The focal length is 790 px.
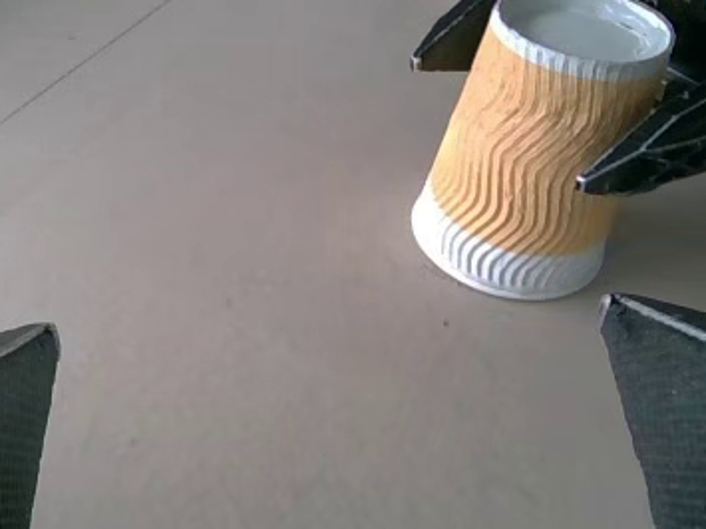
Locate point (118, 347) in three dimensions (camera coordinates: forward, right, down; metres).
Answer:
(0.240, -0.074, 0.026)

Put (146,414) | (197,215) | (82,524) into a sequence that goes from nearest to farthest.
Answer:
1. (82,524)
2. (146,414)
3. (197,215)

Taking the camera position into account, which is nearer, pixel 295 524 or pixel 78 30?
pixel 295 524

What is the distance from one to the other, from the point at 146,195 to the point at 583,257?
6.23 inches

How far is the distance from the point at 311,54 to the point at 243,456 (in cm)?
22.5

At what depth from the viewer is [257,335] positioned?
251 millimetres

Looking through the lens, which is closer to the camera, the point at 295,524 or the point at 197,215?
the point at 295,524

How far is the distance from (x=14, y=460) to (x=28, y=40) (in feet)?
1.102

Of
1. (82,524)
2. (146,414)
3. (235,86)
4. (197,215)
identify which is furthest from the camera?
(235,86)

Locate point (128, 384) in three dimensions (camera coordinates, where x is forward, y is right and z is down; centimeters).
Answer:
(23.0, -6.8, 3.6)

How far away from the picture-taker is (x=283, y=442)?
0.732ft

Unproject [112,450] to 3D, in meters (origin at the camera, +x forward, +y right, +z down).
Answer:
(0.213, -0.068, 0.053)

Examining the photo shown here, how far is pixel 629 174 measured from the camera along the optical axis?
23.9cm

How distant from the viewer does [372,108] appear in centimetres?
35.3

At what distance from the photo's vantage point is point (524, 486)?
0.736ft

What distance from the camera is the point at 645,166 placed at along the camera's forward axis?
9.48 inches

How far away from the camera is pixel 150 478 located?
0.208m

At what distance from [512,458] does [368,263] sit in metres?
0.086

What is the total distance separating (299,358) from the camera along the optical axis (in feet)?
0.808

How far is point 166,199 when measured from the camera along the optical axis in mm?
294

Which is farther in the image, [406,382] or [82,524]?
[406,382]

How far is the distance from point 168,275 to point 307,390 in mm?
66

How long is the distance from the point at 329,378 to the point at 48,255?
0.356 ft
